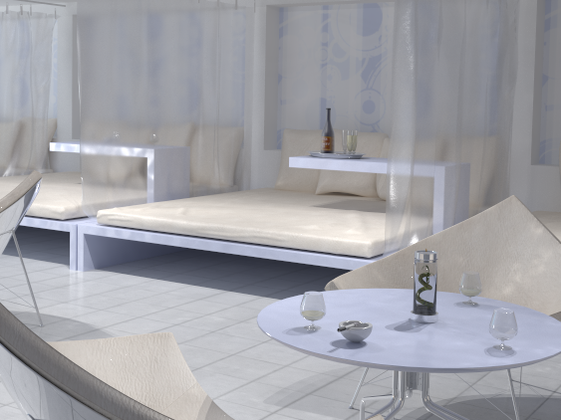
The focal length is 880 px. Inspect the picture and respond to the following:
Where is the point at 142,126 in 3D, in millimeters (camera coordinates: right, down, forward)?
(-958, -580, 6125)

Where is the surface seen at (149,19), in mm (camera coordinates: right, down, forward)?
(-903, -1320, 6042)

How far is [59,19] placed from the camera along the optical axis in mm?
8356

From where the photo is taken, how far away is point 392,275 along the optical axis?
349 centimetres

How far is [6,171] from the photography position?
7937 millimetres

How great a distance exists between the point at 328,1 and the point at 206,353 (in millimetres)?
3714

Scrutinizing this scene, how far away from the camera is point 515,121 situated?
6101 millimetres

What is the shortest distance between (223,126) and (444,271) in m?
3.69

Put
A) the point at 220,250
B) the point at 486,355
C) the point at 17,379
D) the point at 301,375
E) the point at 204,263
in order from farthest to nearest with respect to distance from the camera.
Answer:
the point at 204,263 → the point at 220,250 → the point at 301,375 → the point at 486,355 → the point at 17,379

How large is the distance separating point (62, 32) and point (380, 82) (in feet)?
10.9

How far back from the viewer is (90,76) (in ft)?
18.4

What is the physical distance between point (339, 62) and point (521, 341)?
5033 millimetres

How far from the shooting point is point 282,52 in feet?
23.9

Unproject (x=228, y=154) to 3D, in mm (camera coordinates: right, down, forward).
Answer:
(-411, -440, 6986)

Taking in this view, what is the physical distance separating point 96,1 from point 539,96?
309cm

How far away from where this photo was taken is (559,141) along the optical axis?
242 inches

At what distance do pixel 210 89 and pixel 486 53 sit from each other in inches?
88.7

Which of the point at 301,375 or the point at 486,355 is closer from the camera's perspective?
the point at 486,355

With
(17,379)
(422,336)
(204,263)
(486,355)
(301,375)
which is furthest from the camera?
(204,263)

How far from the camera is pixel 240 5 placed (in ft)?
23.7

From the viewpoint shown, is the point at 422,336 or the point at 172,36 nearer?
the point at 422,336

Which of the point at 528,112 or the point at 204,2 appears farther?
the point at 204,2

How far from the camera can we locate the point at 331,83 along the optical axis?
7.07 m
